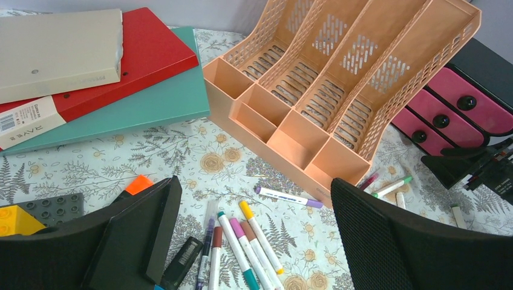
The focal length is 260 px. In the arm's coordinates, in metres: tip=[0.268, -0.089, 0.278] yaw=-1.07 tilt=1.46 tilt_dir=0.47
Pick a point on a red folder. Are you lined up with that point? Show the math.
Red folder: at (159, 57)
Where the gripper would land if lowered straight down: (203, 259)
Offset right in the picture ≈ -0.115 m
Offset up in the picture ≈ 0.286 m
Picture right, in the arm's axes = (cos(yaw), sin(yaw)) = (cos(-1.07), sin(-1.07)) = (0.480, -0.877)
Picture up, in the arm's axes = (-sin(yaw), cos(yaw)) = (0.877, 0.480)
Move = offset right × picture right + offset up × picture up = -0.115 × (0.480, -0.877) + 0.286 × (0.877, 0.480) = (0.196, 0.238) m
Target = tip + move = (0.268, -0.089) + (0.196, 0.238) = (0.464, 0.149) m
Length of the move = √(0.196² + 0.238²) = 0.308 m
Lined up (within 0.02 m)? 0.308 ≥ 0.02, so no
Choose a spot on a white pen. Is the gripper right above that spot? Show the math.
White pen: at (262, 276)
Where the gripper would land if lowered straight down: (203, 259)
Offset right in the picture ≈ 0.085 m
Offset up in the picture ≈ -0.018 m
Picture right, in the arm's axes = (cos(yaw), sin(yaw)) = (cos(-1.07), sin(-1.07)) = (0.480, -0.877)
Picture up, in the arm's axes = (-sin(yaw), cos(yaw)) = (0.877, 0.480)
Move = offset right × picture right + offset up × picture up = 0.085 × (0.480, -0.877) + (-0.018) × (0.877, 0.480) = (0.025, -0.083) m
Target = tip + move = (0.268, -0.089) + (0.025, -0.083) = (0.293, -0.172) m
Length of the move = √(0.025² + (-0.083)²) = 0.087 m
Lined up (within 0.02 m)? 0.087 ≥ 0.02, so no
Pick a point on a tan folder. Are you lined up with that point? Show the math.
Tan folder: at (61, 48)
Where the gripper would land if lowered straight down: (203, 259)
Offset right in the picture ≈ -0.264 m
Offset up in the picture ≈ 0.286 m
Picture right, in the arm's axes = (cos(yaw), sin(yaw)) = (cos(-1.07), sin(-1.07)) = (0.480, -0.877)
Picture up, in the arm's axes = (-sin(yaw), cos(yaw)) = (0.877, 0.480)
Move = offset right × picture right + offset up × picture up = -0.264 × (0.480, -0.877) + 0.286 × (0.877, 0.480) = (0.124, 0.369) m
Target = tip + move = (0.268, -0.089) + (0.124, 0.369) = (0.392, 0.280) m
Length of the move = √(0.124² + 0.369²) = 0.389 m
Lined up (within 0.02 m)? 0.389 ≥ 0.02, so no
